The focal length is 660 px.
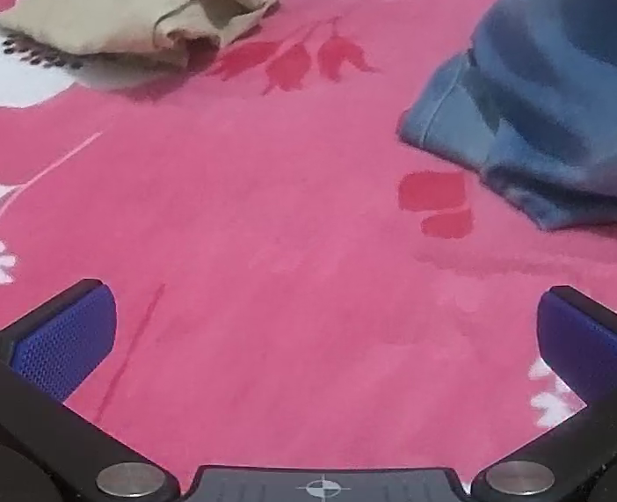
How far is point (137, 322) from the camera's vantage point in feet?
1.024

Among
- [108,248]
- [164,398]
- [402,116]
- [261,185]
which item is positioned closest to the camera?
[164,398]

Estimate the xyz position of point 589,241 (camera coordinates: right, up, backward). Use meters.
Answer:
(0.167, 0.002, -0.370)

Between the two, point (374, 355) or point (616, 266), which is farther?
point (616, 266)

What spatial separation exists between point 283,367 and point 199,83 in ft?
0.887

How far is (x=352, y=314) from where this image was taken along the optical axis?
0.323 meters

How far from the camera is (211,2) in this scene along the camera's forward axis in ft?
1.632

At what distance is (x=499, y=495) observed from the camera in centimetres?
6.3

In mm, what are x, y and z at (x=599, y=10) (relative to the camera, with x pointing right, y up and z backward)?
(177, 140, -350)

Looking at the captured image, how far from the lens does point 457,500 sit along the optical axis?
6.3 cm

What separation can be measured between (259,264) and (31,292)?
121mm

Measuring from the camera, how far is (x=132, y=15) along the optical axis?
0.437m

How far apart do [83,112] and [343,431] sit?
0.306 meters

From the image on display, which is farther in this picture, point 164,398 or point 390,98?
point 390,98

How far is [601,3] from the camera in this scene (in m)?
0.348

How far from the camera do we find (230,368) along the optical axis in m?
0.296

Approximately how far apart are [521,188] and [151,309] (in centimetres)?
23.2

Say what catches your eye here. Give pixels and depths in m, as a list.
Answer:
- bed (236, 225): 0.370 m
